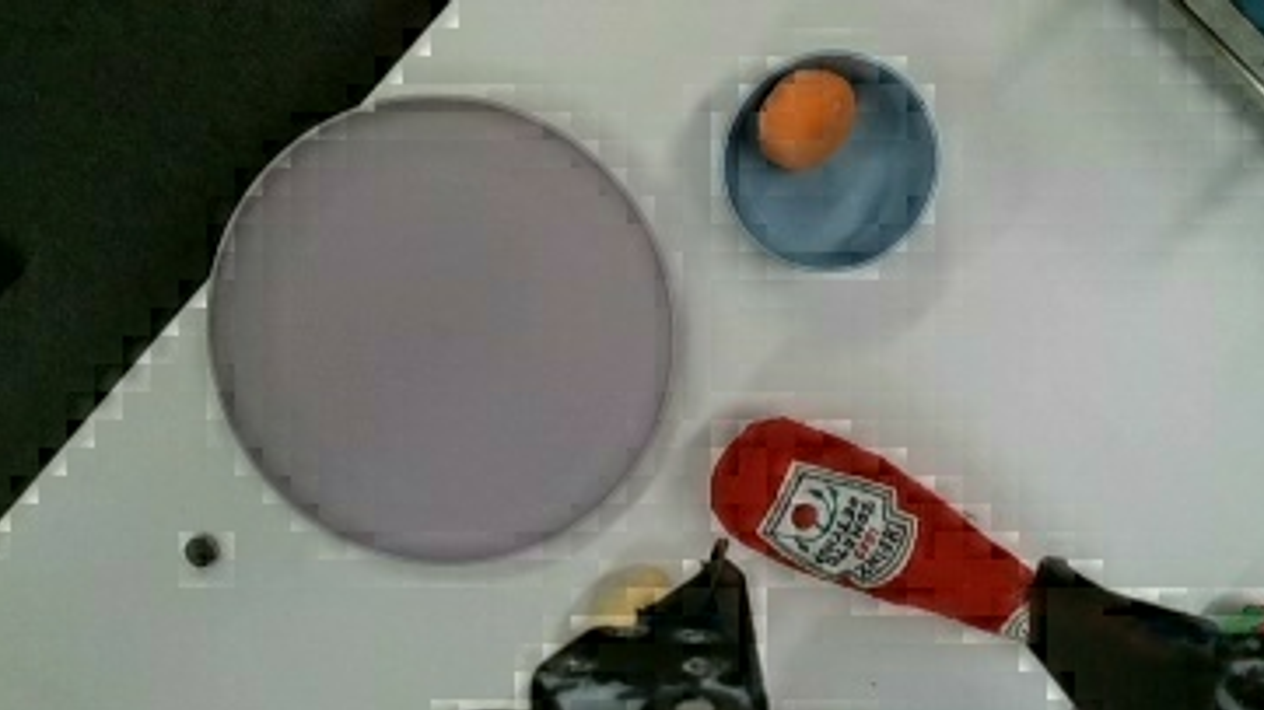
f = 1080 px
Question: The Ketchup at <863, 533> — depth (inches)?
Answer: 21.5 in.

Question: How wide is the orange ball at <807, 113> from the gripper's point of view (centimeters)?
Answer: 5.0 cm.

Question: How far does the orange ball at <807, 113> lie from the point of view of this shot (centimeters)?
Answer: 56.1 cm.

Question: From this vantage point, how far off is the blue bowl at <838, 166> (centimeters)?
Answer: 57.2 cm.

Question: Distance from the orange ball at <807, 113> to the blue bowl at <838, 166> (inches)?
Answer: 1.3 in.

